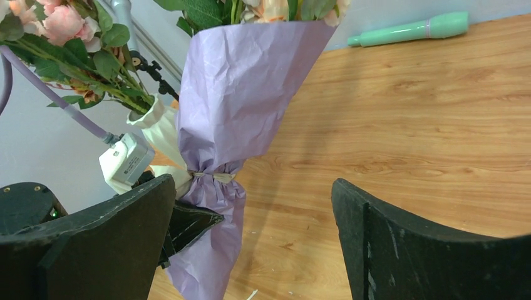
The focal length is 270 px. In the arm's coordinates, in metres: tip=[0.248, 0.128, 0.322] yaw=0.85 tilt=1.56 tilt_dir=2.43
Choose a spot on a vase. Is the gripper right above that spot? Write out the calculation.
Vase: at (155, 123)
Where the gripper would land: (364, 290)
Gap right in the image ≈ -0.246 m
Gap up in the image ≈ 0.236 m
Image right, in the arm's axes = (cos(yaw), sin(yaw)) = (cos(0.85), sin(0.85)) = (0.660, 0.751)
Image up, in the arm's axes = (-sin(yaw), cos(yaw)) = (-0.751, 0.660)
Move = gap right × image right + gap up × image up = -0.246 × (0.660, 0.751) + 0.236 × (-0.751, 0.660) = (-0.340, -0.029) m
New position = tip + move = (0.248, 0.128) + (-0.340, -0.029) = (-0.092, 0.099) m
Distance to move = √((-0.340)² + (-0.029)²) = 0.341 m
Lined up (within 0.02 m)? 0.341 ≥ 0.02, so no
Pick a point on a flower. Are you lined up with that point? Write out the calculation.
Flower: at (67, 27)
Where the gripper would land: (364, 290)
Gap right in the image ≈ -0.220 m
Gap up in the image ≈ 0.237 m
Image right, in the arm's axes = (cos(yaw), sin(yaw)) = (cos(0.85), sin(0.85)) = (0.660, 0.751)
Image up, in the arm's axes = (-sin(yaw), cos(yaw)) = (-0.751, 0.660)
Move = gap right × image right + gap up × image up = -0.220 × (0.660, 0.751) + 0.237 × (-0.751, 0.660) = (-0.323, -0.009) m
New position = tip + move = (0.248, 0.128) + (-0.323, -0.009) = (-0.075, 0.119) m
Distance to move = √((-0.323)² + (-0.009)²) = 0.323 m
Lined up (within 0.02 m)? 0.323 ≥ 0.02, so no
